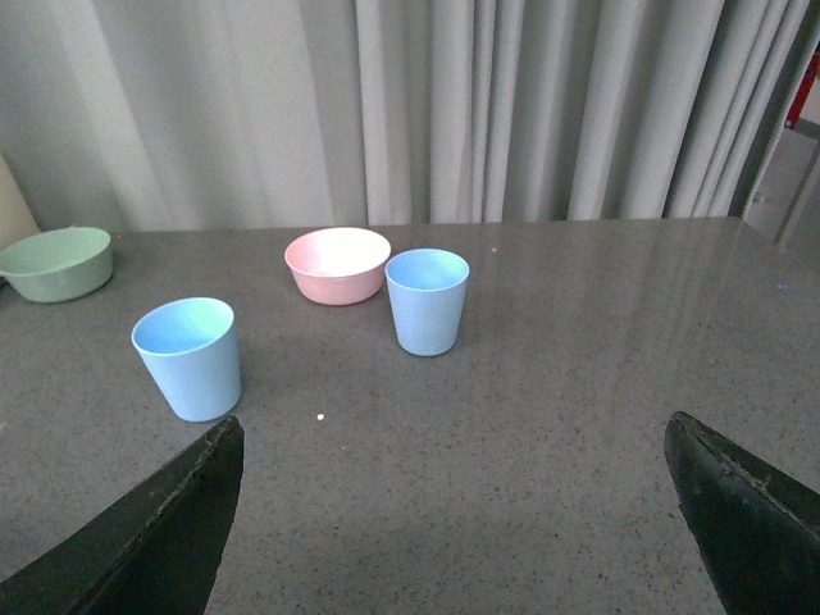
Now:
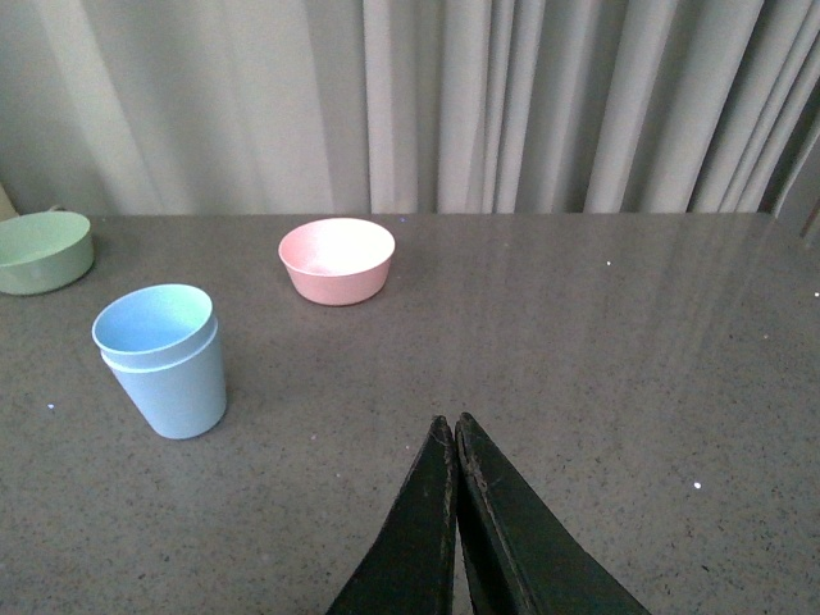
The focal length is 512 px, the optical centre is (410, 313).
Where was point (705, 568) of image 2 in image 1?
[671, 515]
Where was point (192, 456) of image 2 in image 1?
hidden
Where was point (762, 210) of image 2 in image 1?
[732, 214]
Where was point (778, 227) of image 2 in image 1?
[746, 229]
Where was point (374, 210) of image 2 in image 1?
[371, 222]
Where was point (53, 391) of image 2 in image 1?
[81, 384]
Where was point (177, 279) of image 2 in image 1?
[193, 288]
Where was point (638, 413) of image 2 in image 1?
[614, 390]
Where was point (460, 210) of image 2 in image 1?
[451, 220]
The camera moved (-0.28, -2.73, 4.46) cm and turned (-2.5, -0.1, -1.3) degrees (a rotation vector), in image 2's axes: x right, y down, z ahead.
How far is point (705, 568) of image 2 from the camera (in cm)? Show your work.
Same point in image 1: (671, 515)
Lens distortion: small
With the camera's turn undone = (671, 515) rotated by (2.5, 0.1, 1.3) degrees = (664, 496)
Disparity in y = 496 − 568 = -72 px
Pixels from centre = 496 − 313 = 183 px
Depth = (focal length × move down − pixels from centre × move ahead) ÷ disparity = (512 × (-2.73) − 183 × 4.46) ÷ (-72) = (-1397.76 − 816.18) ÷ (-72) = -2213.94 ÷ (-72) = 30.7 cm
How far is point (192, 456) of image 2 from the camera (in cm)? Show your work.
Same point in image 1: hidden, so can't triangulate
Estimated depth ≈ 36.7 cm
